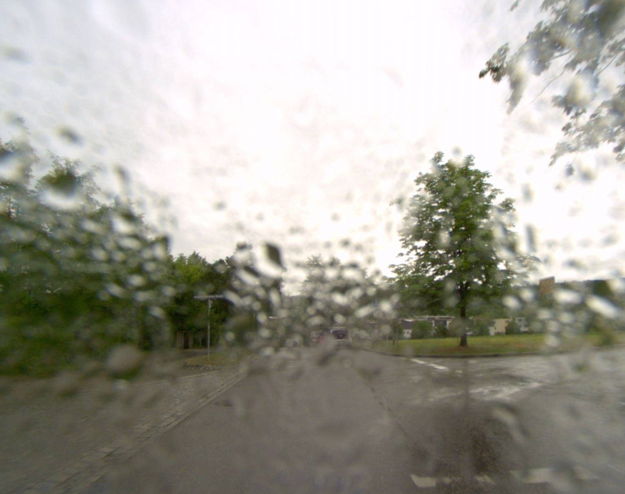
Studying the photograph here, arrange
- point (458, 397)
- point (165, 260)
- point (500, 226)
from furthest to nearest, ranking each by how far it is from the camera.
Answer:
point (165, 260)
point (500, 226)
point (458, 397)

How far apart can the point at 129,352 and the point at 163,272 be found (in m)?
5.11

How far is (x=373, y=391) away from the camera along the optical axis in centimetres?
846

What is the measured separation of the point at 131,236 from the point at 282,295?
30.6 ft

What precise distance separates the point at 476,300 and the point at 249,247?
15.0 metres

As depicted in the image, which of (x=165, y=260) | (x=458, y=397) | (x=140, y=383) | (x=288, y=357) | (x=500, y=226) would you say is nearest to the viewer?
(x=458, y=397)

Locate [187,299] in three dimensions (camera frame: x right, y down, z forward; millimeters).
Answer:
(-8085, 3541, 25535)

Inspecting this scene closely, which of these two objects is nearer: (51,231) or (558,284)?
(558,284)

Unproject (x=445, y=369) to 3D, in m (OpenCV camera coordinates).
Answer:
(4.34, 3.93, 11.77)

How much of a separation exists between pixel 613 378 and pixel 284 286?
20164mm

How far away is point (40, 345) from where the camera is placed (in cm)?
1495

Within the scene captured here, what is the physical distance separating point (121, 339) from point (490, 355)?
667 inches

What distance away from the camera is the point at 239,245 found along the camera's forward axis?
26570mm

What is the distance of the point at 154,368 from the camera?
52.4 feet

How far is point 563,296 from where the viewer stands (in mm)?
14413

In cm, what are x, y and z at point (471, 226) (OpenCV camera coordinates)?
(664, -79, 1608)

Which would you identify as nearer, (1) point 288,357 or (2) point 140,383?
(2) point 140,383

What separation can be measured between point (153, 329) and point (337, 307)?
20036 mm

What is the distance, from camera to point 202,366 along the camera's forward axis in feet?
47.6

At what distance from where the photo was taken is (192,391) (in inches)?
383

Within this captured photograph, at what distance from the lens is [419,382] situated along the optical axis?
9598 mm

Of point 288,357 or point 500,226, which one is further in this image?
point 288,357

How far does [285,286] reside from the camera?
26717 mm
